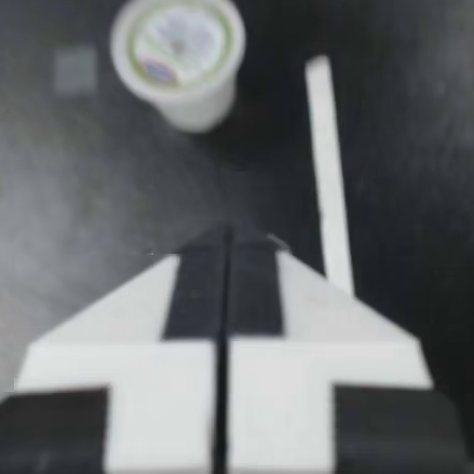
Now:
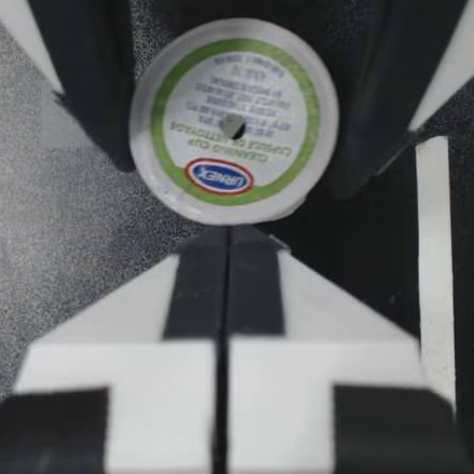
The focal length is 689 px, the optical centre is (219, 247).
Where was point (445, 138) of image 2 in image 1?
[325, 54]
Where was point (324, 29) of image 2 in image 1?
out of view
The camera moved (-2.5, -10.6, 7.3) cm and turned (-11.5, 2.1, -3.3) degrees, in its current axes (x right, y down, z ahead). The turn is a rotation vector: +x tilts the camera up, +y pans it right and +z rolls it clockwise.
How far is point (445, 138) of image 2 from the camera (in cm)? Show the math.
In image 1: (325, 54)
Lens distortion: small
With the camera's turn undone = (325, 54) rotated by (11.5, -2.1, 3.3) degrees = (323, -98)
Shift in y = -98 − 138 = -236 px
Pixels from centre = -98 − 247 = -345 px
Depth = (focal length × move down − pixels from centre × move ahead) ÷ shift = (689 × (-10.6) − (-345) × 7.3) ÷ (-236) = (-7303.4 − (-2518.5)) ÷ (-236) = -4784.9 ÷ (-236) = 20.3 cm
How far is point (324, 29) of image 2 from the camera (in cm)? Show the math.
In image 1: out of view, so can't triangulate
Depth ≈ 20.6 cm
